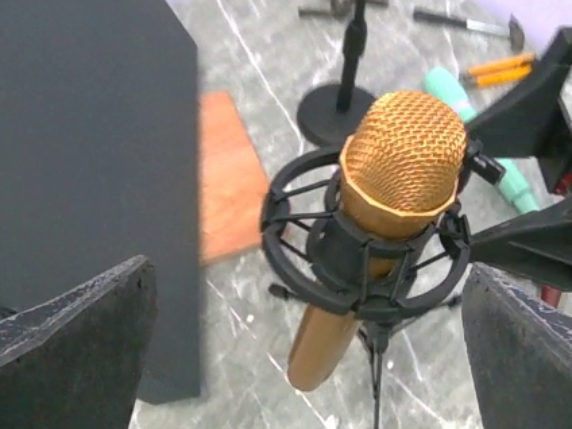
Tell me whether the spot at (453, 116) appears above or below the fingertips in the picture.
above
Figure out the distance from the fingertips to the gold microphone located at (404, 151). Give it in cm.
8.2
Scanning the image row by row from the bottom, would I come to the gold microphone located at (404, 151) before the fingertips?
no
